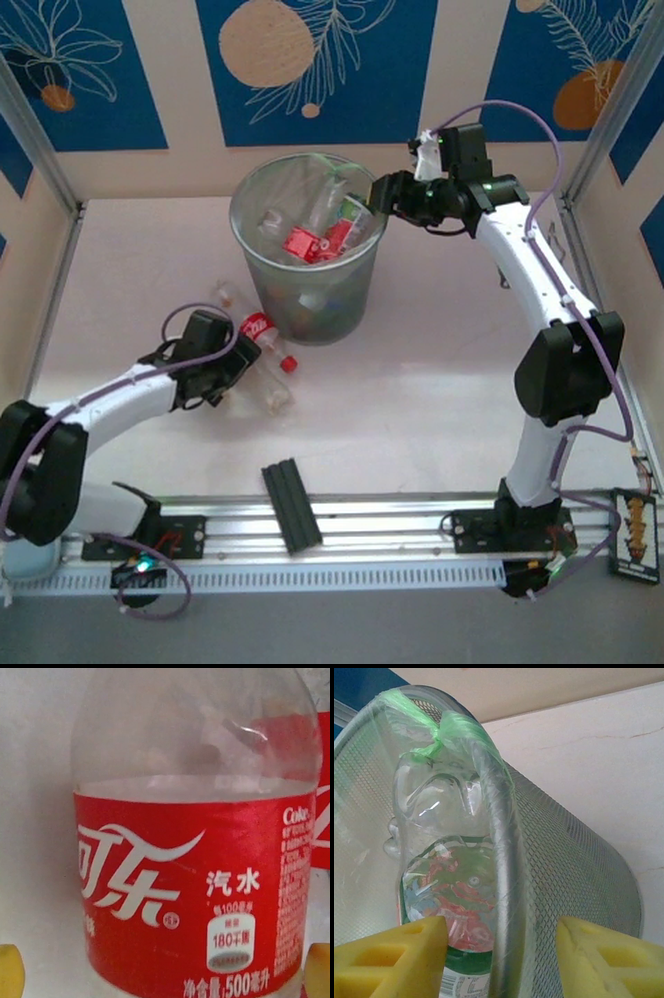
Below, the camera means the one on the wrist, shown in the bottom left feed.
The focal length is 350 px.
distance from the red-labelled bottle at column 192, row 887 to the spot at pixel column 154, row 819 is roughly 0.016 metres
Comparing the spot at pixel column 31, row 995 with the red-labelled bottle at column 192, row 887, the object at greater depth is the spot at pixel column 31, row 995.
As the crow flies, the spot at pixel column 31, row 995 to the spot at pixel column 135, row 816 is 0.077 metres.
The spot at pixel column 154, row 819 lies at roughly 0.069 metres from the camera.
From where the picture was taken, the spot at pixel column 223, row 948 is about 0.073 metres away.
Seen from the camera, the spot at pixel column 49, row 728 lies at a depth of 0.097 metres.
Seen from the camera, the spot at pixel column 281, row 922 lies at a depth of 0.077 metres.
